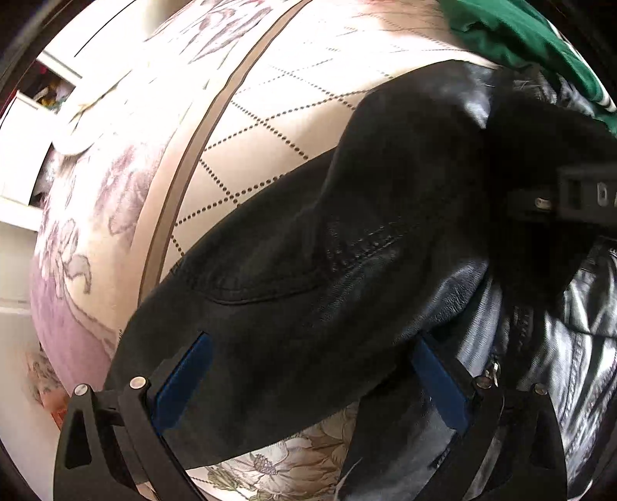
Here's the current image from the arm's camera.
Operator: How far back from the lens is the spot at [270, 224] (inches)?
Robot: 4.6 inches
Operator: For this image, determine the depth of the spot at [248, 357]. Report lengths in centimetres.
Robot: 10.1 centimetres
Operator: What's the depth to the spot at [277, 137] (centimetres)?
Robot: 13.7 centimetres
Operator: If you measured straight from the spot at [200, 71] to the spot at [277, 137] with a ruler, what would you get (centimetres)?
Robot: 16.8 centimetres
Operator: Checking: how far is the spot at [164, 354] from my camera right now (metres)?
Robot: 0.110 metres
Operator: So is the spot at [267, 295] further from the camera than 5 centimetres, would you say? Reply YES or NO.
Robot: YES
